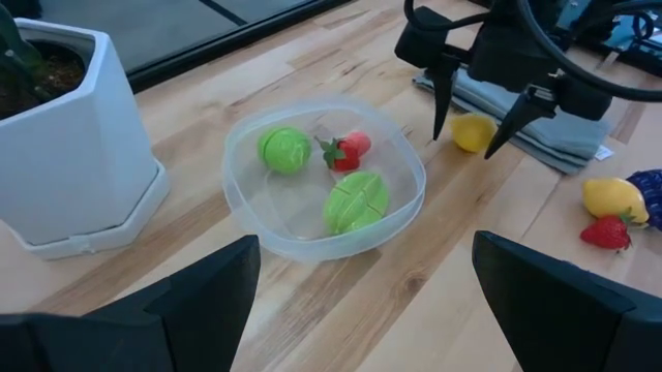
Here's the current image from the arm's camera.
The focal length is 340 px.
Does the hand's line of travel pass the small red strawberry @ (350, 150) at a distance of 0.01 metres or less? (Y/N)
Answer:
N
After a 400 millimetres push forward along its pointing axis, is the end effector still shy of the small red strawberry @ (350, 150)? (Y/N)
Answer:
N
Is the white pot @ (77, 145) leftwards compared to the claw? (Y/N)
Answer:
Y
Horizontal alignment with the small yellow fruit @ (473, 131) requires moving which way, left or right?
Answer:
right
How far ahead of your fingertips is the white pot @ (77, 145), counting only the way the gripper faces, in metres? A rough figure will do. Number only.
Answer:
0.12
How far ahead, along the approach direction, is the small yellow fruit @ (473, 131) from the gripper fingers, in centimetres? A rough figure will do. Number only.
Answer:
28
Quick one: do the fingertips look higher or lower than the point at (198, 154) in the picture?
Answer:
lower
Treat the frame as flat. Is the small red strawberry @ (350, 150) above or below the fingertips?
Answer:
above
